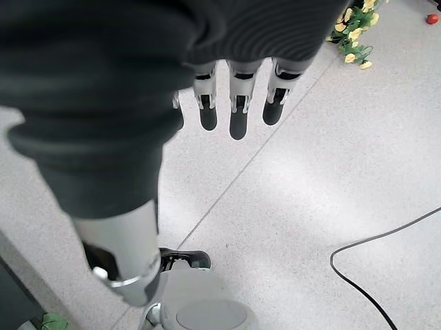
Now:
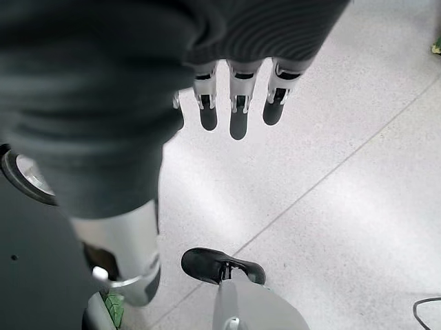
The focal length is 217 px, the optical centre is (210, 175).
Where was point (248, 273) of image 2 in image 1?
[191, 262]
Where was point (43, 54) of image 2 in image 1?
on the gripper
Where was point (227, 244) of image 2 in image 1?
[171, 239]
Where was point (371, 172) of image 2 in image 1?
[288, 149]
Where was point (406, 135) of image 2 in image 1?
[311, 114]
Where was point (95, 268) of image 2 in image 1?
on the gripper
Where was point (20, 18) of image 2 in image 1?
on the gripper
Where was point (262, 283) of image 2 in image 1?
[207, 267]
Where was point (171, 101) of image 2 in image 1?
on the gripper
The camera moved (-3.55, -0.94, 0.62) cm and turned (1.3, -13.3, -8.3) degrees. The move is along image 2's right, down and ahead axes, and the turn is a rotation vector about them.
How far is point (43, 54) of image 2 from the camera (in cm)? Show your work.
Match in image 1: it moves with the camera, so can't triangulate
Depth by eye ≈ 4.4 cm
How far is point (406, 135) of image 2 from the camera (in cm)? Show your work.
Match in image 1: (311, 114)
Lens distortion: small
Corrected for the turn = (311, 114) rotated by (-1.3, 13.3, 8.3) degrees = (389, 132)
Shift in x = 389 − 406 = -17 px
Pixels from centre = 389 − 210 = 179 px
Depth = (focal length × move right − pixels from centre × move ahead) ÷ shift = (217 × (-3.55) − 179 × 0.62) ÷ (-17) = (-770.35 − 110.98) ÷ (-17) = -881.33 ÷ (-17) = 51.8 cm
